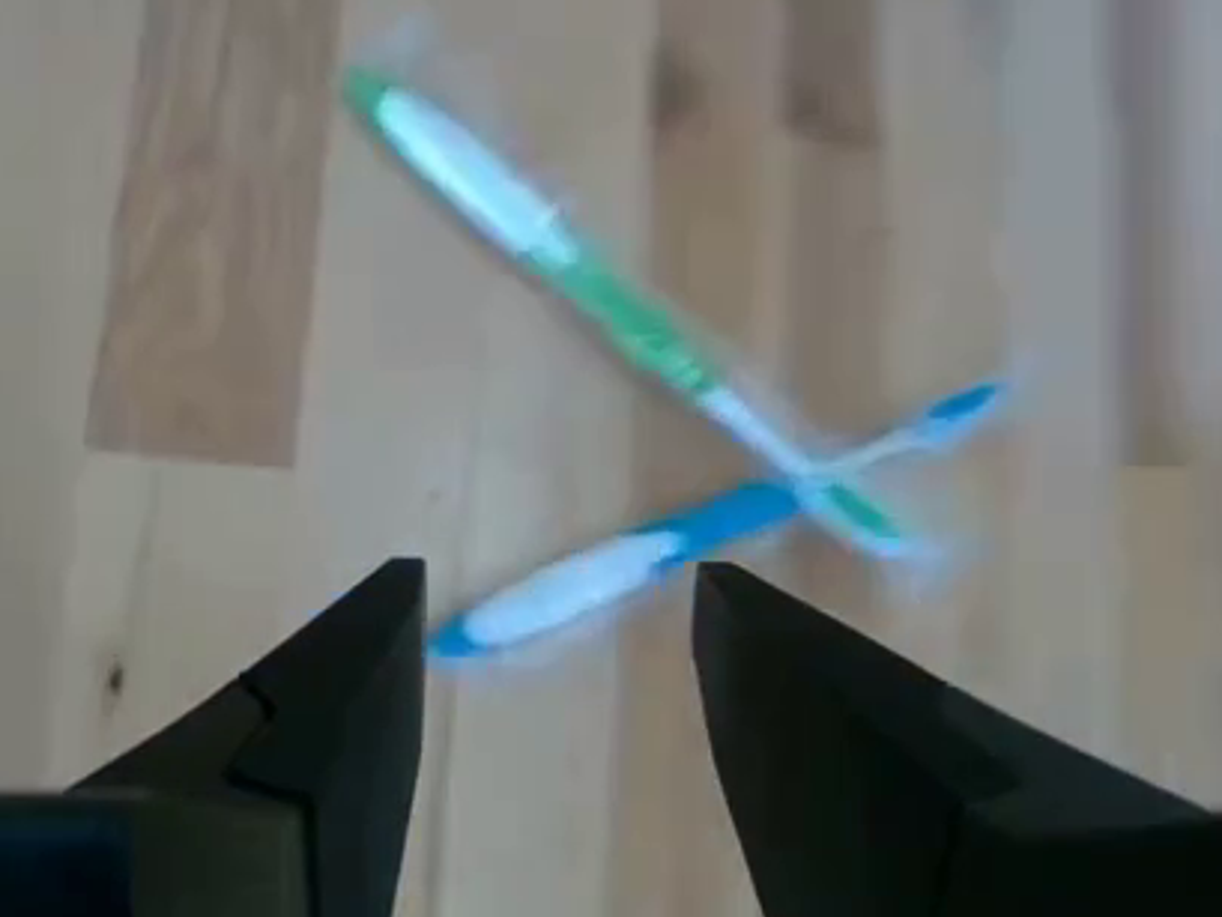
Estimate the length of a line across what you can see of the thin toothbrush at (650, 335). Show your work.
True size ≈ 20.3 cm
Edge pixels: (348, 71), (904, 557)
Apparent size = √((904 − 348)² + (557 − 71)²) = 738 px
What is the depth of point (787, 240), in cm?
28.0
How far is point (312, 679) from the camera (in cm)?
7.5
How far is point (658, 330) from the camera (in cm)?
26.0
